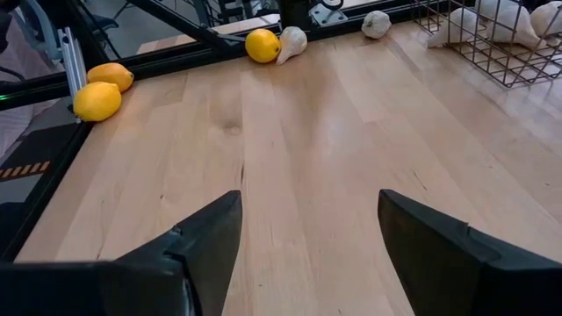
Does the yellow fruit located at (262, 40) stretch wider than 10 centimetres? (yes/no)
no
Where along the depth axis is the lemon located at (110, 73), counting from the camera in centimeters? Digits only.
45.4
